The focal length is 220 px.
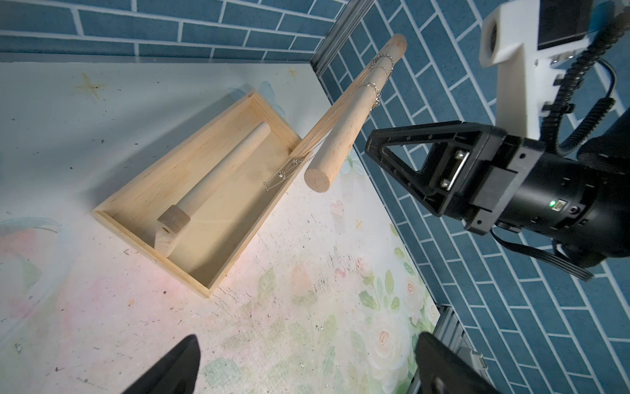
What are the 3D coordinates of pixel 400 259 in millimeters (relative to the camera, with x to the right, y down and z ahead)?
(234, 114, 555)

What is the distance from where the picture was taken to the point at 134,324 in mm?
252

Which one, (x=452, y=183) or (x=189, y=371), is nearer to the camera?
(x=189, y=371)

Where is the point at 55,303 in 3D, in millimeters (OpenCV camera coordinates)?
(-257, 87, 223)

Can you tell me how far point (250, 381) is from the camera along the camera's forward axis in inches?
11.83

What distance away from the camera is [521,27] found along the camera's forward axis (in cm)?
14.0

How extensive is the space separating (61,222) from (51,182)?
0.045 meters

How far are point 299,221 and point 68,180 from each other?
0.311m

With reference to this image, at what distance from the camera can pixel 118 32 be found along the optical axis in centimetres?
31.3

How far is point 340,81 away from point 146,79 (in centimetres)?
44.3

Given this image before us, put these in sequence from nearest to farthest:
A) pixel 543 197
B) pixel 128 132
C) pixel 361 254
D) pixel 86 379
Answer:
pixel 543 197
pixel 86 379
pixel 128 132
pixel 361 254

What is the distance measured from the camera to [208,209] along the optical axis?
0.328 meters

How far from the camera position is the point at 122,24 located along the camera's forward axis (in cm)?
30.6

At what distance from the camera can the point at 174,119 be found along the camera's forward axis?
33.9 centimetres

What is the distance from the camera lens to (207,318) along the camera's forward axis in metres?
0.292

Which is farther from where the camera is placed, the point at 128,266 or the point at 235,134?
the point at 235,134

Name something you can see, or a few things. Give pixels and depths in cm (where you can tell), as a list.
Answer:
- loose post (221, 170): 20.3 cm
- necklace (371, 85)

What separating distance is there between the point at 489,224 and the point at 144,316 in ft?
1.141
